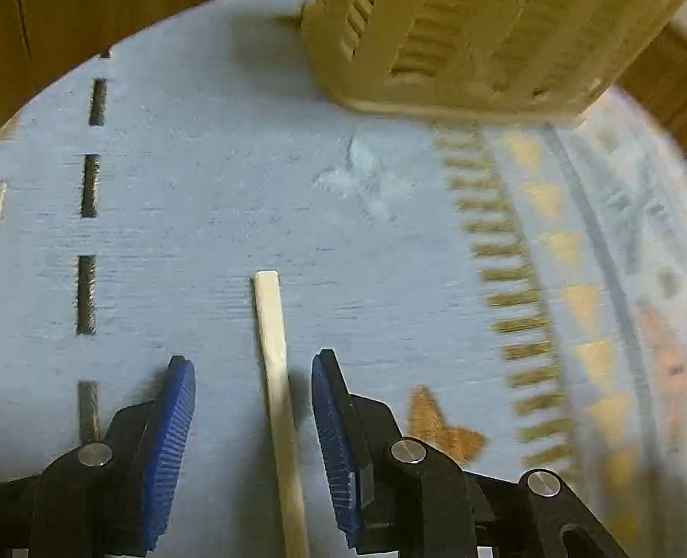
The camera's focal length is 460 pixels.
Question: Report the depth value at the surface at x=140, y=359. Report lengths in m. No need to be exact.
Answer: 0.12m from the camera.

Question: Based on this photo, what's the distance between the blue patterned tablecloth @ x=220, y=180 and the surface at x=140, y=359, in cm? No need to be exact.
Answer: Around 7cm, point to point.

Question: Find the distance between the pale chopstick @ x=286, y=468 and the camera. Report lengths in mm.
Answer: The pale chopstick @ x=286, y=468 sits about 124mm away.

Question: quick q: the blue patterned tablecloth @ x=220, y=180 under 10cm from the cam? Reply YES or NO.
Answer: NO

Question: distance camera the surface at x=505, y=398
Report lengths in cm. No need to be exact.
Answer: Maybe 16cm.

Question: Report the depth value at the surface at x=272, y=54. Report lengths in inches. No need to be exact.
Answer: Looks like 7in.

